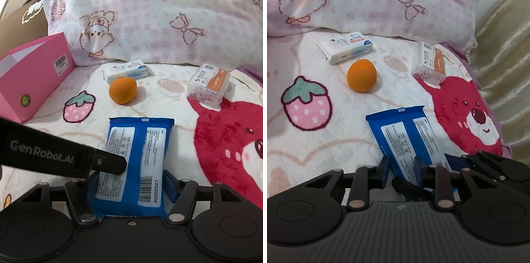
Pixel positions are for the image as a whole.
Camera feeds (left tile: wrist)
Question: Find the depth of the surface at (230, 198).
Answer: 66 mm.

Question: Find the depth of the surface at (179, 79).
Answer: 262 mm.

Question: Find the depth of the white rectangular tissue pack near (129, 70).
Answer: 262 mm.

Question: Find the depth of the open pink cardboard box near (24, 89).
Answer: 221 mm.

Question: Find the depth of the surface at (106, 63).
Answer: 334 mm.

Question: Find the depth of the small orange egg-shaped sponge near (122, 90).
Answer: 219 mm.

